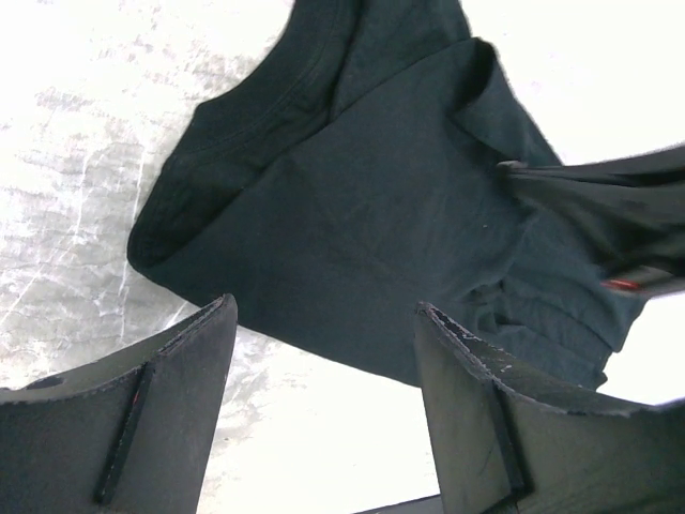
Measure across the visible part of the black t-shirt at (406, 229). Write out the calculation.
Physical size ≈ 24.0 cm
Edges: (341, 362), (494, 50)
Size in the image = √((494 − 341)² + (362 − 50)²) = 347 px
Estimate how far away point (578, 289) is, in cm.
49.0
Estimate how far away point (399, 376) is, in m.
0.349
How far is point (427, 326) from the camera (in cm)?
13.0
